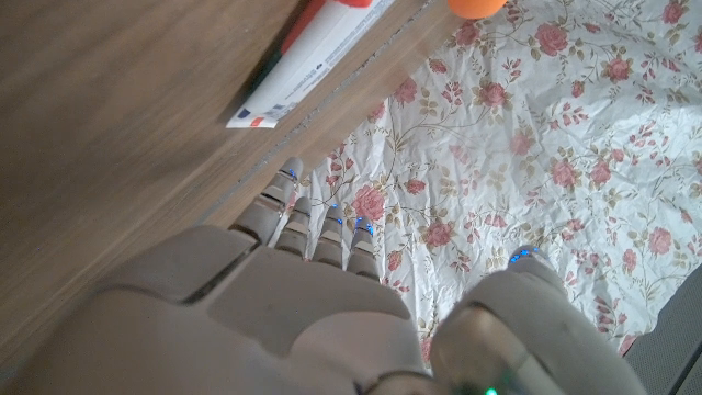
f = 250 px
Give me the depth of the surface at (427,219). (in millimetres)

approx. 570 millimetres

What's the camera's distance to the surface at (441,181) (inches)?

approx. 22.3 inches

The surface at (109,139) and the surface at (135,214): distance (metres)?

approx. 0.078 metres

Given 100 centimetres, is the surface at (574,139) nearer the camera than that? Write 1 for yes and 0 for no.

1

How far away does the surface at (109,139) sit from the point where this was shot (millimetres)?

approx. 115 millimetres

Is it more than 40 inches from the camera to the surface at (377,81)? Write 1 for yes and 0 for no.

0

